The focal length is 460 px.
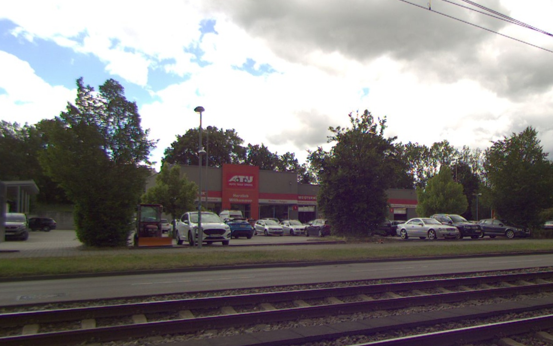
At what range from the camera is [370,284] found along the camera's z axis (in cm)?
870

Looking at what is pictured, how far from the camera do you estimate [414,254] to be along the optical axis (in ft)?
60.8

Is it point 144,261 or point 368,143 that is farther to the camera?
point 368,143

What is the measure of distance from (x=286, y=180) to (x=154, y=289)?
5684cm

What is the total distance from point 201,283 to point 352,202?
53.3ft

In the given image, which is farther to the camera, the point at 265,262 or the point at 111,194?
the point at 111,194

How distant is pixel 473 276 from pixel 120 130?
643 inches

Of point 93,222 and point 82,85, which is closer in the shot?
point 93,222

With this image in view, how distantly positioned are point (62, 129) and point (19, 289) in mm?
13351

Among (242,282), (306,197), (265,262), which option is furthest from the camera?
(306,197)

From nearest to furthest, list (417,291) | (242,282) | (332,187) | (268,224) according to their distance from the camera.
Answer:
(417,291) < (242,282) < (332,187) < (268,224)

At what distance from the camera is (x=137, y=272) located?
13780 millimetres

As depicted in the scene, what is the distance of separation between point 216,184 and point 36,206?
41.3 meters

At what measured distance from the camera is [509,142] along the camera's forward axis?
112ft

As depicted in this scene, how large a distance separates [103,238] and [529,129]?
29.6 m

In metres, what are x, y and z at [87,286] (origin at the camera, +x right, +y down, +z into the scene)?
(-3.98, 2.34, 10.24)

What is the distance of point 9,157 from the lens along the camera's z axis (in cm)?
8440

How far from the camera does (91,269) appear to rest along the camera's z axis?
13893 millimetres

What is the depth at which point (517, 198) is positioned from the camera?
106ft

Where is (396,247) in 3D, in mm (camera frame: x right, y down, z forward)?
(5541, 3272, 20417)

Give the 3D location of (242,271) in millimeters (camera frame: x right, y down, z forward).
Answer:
(-929, 2655, 12842)

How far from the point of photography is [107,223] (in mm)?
20012

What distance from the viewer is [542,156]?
34166mm
